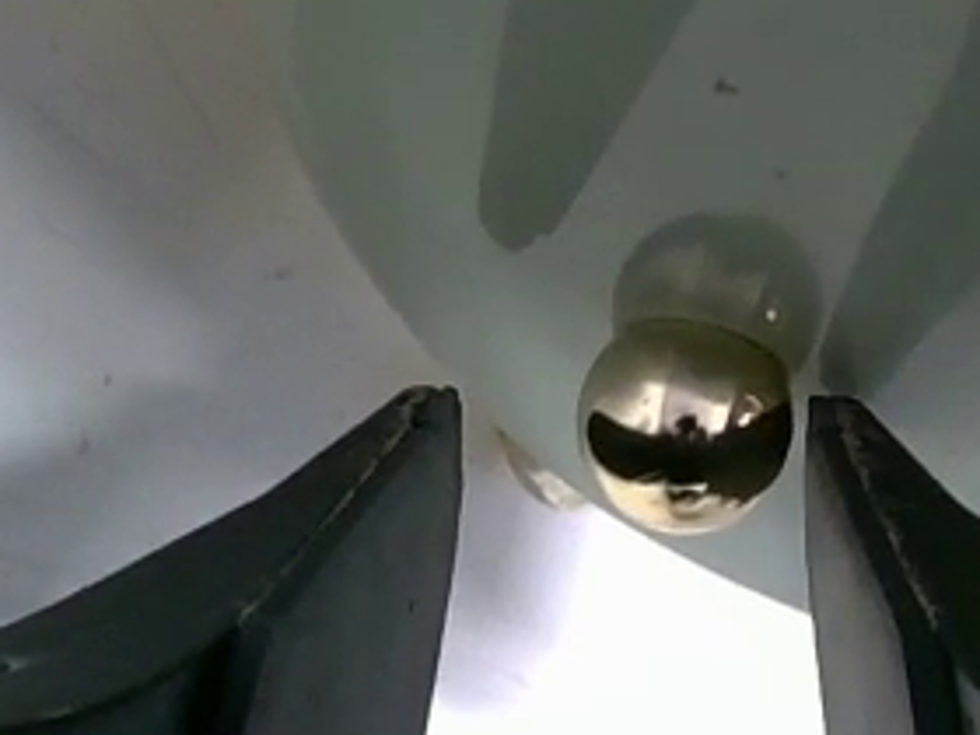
1. How far back from the lens is the silver knob at <684, 404>, in inches?
Its depth is about 5.1 inches.
2. What would you say the width of the silver knob at <684, 404> is, in inches?
Best guess: 0.8 inches.
